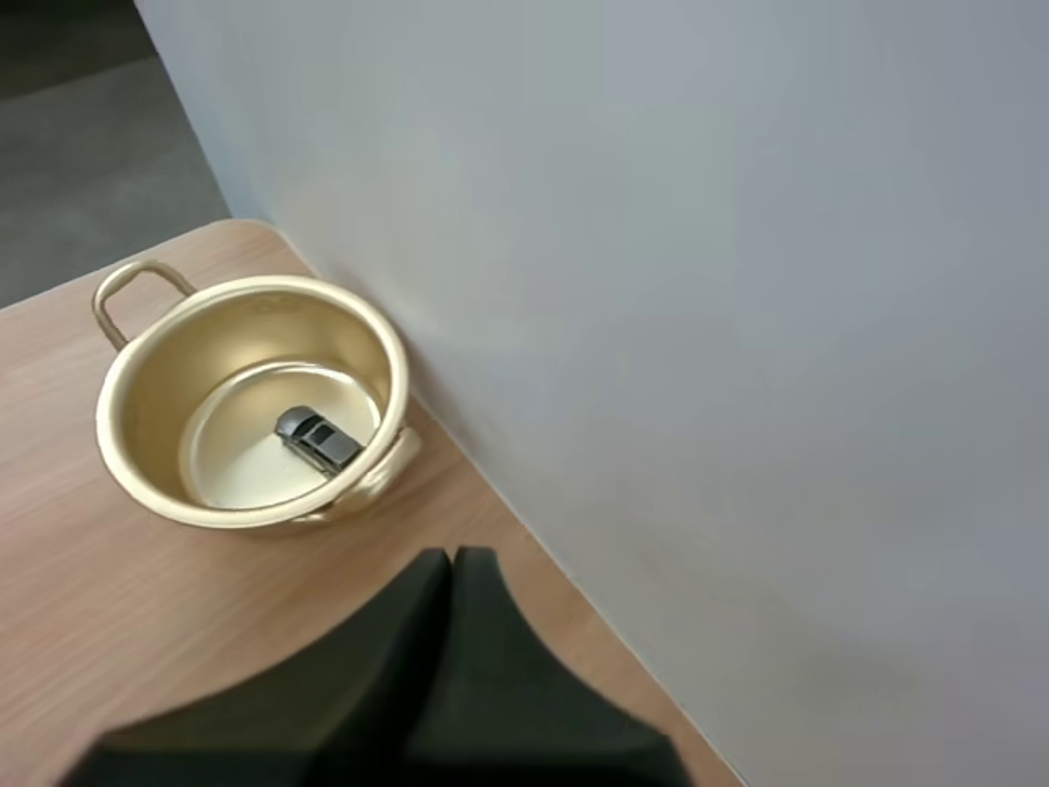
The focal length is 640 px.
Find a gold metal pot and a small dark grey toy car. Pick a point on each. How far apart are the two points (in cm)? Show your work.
Gold metal pot: at (341, 338), depth ≈ 40.2 cm
Small dark grey toy car: at (317, 438), depth ≈ 37.8 cm
Gap across the image ≈ 6.2 cm
Depth gap = 40.2 - 37.8 = 2.4 cm
Total distance = sqrt(gap across the image^2 + depth gap^2) = sqrt(6.2^2 + 2.4^2) = 6.6 cm
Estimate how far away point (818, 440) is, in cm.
15.4
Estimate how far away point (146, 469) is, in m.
0.34
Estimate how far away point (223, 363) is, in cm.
40.6
